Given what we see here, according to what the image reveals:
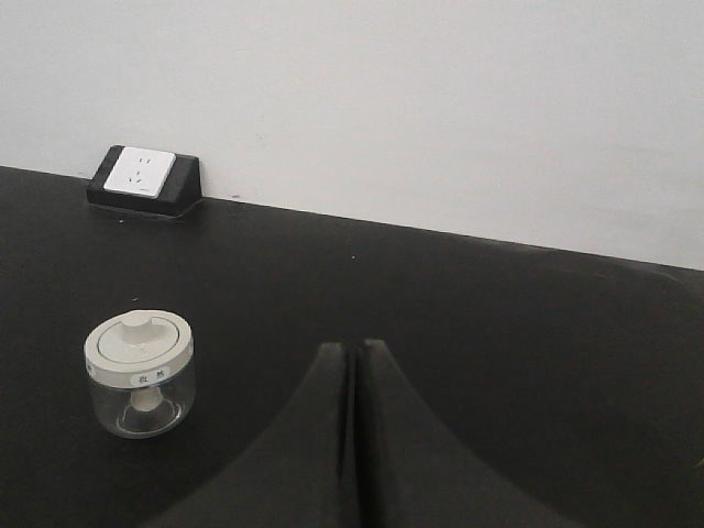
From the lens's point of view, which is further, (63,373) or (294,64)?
(294,64)

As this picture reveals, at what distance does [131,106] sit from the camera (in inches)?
33.01

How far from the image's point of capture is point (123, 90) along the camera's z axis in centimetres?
82.8

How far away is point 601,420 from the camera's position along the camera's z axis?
0.504m

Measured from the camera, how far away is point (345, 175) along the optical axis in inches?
32.63

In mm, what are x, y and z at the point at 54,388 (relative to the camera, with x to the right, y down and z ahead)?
(-272, 130, 485)

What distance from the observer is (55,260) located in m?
0.675

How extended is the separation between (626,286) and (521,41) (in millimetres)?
356

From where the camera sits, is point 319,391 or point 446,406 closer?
point 319,391

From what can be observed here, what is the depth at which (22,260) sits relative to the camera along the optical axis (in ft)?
2.192

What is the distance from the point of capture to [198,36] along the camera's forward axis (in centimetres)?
76.8

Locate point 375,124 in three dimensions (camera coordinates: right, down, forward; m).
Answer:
(0.029, -0.176, 0.782)

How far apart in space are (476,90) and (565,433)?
455mm

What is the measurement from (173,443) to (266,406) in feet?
0.275

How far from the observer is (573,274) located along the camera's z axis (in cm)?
75.2

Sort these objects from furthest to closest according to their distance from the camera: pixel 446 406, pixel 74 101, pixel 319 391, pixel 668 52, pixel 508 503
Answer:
pixel 74 101
pixel 668 52
pixel 446 406
pixel 319 391
pixel 508 503

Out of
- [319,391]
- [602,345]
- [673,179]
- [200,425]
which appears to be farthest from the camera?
[673,179]

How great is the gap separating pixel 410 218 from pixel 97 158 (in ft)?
1.734

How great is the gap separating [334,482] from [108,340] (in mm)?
412

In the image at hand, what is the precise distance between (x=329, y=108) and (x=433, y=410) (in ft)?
1.537

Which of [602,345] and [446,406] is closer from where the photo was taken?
[446,406]

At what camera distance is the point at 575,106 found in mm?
721

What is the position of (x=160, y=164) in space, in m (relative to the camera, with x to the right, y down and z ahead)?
(-0.304, -0.125, 0.833)
